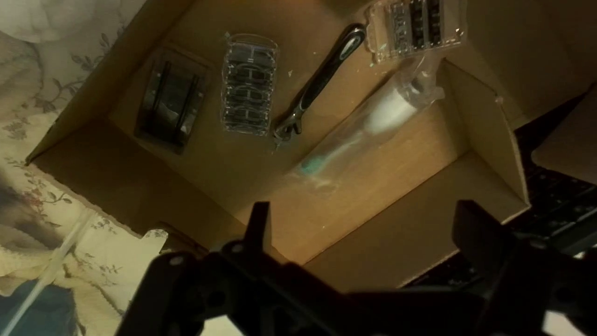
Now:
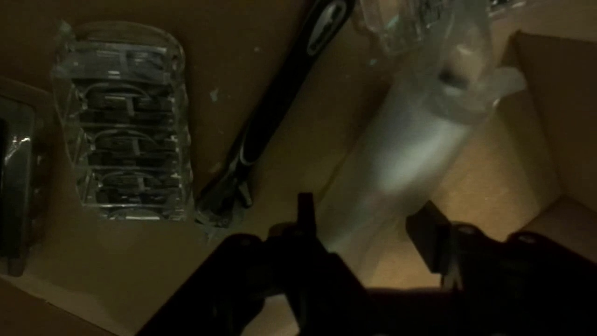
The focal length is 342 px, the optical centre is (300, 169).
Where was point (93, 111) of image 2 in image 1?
[232, 75]
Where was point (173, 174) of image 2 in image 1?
[264, 111]
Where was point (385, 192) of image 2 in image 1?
[371, 131]
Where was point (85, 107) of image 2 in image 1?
[229, 72]
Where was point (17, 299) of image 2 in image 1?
[170, 170]
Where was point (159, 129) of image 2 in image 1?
[264, 87]
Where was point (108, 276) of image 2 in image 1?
[217, 164]
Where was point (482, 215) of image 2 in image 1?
[424, 155]
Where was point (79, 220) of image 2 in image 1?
[210, 131]
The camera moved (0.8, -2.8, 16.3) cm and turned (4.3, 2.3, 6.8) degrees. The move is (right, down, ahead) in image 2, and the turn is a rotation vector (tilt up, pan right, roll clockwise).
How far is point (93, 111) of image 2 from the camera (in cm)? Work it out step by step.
In image 1: (232, 75)
Lens distortion: small
Corrected for the turn = (232, 75) rotated by (-4.3, -2.3, -6.8) degrees = (210, 111)
Shift in x = 210 − 93 = 117 px
Pixels from centre = 210 − 300 = -90 px
Depth = (focal length × move right − pixels from centre × move ahead) / shift = (342 × 0.8 − (-90) × 16.3) / 117 = (273.6 − (-1467)) / 117 = 1740.6 / 117 = 14.9 cm
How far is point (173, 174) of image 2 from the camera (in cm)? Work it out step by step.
In image 1: (264, 111)
Lens distortion: small
Corrected for the turn = (264, 111) rotated by (-4.3, -2.3, -6.8) degrees = (245, 142)
Shift in x = 245 − 173 = 72 px
Pixels from centre = 245 − 300 = -55 px
Depth = (focal length × move right − pixels from centre × move ahead) / shift = (342 × 0.8 − (-55) × 16.3) / 72 = (273.6 − (-896.5)) / 72 = 1170.1 / 72 = 16.3 cm
